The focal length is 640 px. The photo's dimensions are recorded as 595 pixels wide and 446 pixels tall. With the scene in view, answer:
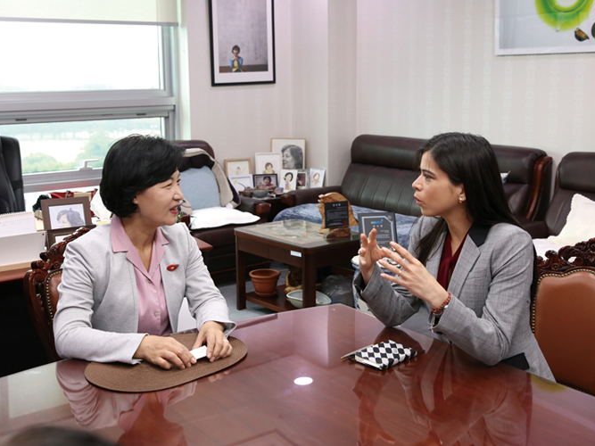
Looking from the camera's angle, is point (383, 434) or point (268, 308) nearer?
point (383, 434)

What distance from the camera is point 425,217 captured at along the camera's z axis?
80.6 inches

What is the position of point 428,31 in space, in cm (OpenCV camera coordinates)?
(112, -163, 540)

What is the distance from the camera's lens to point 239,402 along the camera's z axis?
139cm

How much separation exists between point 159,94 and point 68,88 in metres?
0.83

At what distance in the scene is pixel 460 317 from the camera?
1.59 meters

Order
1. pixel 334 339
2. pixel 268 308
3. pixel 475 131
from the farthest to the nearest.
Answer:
pixel 475 131, pixel 268 308, pixel 334 339

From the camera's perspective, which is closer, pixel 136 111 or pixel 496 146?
pixel 496 146

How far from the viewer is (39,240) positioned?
2721mm

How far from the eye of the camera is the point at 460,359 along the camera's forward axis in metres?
1.63

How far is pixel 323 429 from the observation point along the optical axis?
129 cm

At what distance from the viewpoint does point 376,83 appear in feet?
19.4

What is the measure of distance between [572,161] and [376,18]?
2.41 metres

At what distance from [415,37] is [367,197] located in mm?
1449

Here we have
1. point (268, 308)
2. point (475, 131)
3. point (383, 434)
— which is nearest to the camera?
point (383, 434)

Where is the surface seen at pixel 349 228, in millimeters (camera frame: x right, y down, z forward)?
(343, 38, 4211)

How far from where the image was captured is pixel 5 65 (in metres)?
5.04

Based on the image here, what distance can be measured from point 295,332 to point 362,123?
14.9 ft

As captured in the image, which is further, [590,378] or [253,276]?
[253,276]

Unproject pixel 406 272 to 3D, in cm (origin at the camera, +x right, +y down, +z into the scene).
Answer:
(28, 13, 162)

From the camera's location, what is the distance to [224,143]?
237 inches

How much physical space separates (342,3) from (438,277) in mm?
4471

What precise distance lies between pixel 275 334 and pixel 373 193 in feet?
12.8
